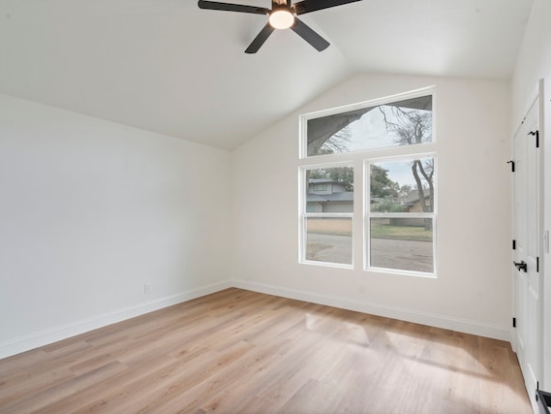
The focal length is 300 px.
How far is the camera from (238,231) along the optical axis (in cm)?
530

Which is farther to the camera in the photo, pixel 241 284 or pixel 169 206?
pixel 241 284

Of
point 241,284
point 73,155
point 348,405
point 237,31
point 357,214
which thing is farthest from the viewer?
point 241,284

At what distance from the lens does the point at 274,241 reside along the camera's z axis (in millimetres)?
4839

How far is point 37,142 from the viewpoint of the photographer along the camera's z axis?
312 cm

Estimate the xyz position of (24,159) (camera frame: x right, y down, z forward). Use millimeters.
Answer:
(-2496, -473, 3033)

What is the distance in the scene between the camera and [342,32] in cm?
305

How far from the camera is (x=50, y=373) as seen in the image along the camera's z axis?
2602 mm

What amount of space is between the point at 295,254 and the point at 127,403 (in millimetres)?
2878

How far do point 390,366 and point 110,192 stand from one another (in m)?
3.62

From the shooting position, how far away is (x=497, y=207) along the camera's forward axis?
306cm

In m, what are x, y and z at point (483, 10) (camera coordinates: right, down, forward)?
(1.56, -1.47, 2.16)

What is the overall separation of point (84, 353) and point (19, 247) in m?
1.22

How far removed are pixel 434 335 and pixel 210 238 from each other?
3476 millimetres

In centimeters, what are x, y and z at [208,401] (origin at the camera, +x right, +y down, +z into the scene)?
(-49, 142, 218)

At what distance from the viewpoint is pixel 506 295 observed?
3.01 m

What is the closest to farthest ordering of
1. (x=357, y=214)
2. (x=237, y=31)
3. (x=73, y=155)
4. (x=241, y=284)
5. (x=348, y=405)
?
(x=348, y=405)
(x=237, y=31)
(x=73, y=155)
(x=357, y=214)
(x=241, y=284)

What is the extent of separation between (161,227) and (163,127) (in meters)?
1.39

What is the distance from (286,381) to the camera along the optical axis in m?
2.41

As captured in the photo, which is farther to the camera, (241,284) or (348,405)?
(241,284)

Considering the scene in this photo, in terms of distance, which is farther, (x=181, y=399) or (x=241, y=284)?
(x=241, y=284)

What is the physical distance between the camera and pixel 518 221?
103 inches

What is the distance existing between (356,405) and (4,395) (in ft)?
8.69
